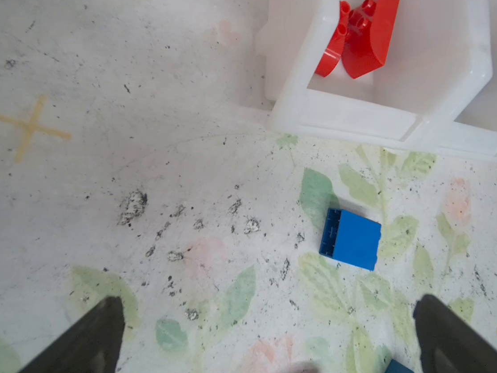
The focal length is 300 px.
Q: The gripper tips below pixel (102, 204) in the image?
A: yes
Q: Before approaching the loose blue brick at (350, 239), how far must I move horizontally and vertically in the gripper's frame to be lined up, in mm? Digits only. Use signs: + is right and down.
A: 52, 54
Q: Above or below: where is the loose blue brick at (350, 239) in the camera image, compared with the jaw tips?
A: above
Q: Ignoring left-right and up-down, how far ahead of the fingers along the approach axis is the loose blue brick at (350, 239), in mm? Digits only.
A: 89
